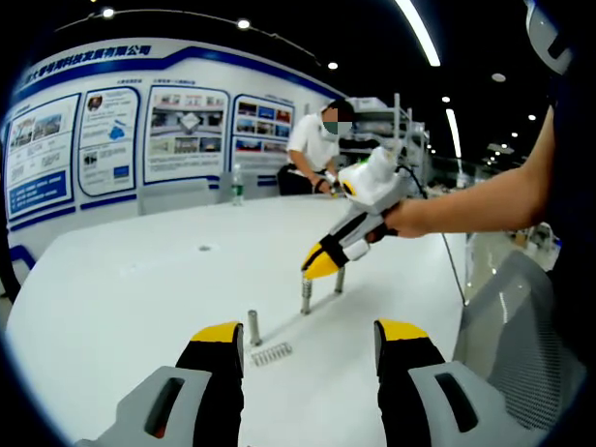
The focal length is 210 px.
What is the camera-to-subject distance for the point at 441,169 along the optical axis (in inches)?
159.57

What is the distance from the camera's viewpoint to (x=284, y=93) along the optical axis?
2537mm

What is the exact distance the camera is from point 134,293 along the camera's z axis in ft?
0.95

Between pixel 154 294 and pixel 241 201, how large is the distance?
2.698ft

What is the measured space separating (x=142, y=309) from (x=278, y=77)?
3.06m

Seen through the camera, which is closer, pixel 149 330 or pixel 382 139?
pixel 149 330

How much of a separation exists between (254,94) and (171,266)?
255.6cm

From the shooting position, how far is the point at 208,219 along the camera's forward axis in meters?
0.82

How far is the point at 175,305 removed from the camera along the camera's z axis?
0.29 metres

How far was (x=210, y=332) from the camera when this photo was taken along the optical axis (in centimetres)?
8.5

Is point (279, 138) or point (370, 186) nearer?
point (370, 186)

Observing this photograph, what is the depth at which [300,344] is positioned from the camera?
0.25 meters

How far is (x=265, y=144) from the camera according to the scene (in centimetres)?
259.5

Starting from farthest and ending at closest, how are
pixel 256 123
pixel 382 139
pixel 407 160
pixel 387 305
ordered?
pixel 407 160, pixel 382 139, pixel 256 123, pixel 387 305

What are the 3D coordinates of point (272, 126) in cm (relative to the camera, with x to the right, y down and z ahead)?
(-35.7, -133.4, 258.1)

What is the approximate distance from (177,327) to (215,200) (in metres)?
2.27

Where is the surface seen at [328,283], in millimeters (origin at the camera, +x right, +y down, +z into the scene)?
(63, 123, 408)
